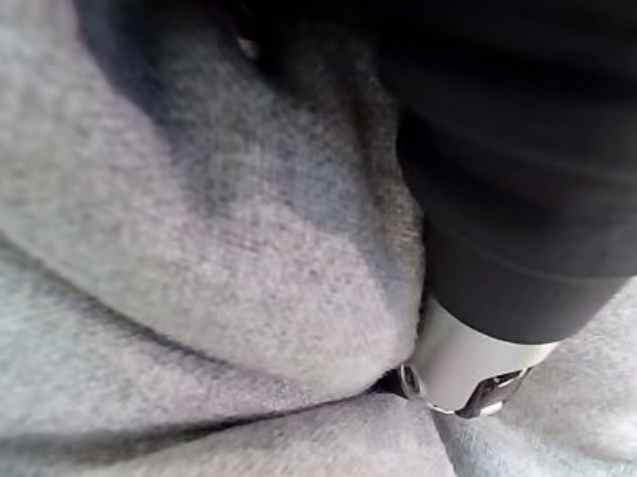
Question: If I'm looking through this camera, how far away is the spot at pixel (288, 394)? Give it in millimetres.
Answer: about 70mm

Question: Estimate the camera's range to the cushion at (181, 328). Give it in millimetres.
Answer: about 69mm

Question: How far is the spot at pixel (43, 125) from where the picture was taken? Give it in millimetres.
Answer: about 56mm

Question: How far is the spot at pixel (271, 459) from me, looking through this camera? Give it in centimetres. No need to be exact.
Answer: about 7cm

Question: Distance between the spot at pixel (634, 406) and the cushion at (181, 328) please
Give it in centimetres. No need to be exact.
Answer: about 10cm

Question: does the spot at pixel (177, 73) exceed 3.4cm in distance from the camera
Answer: yes

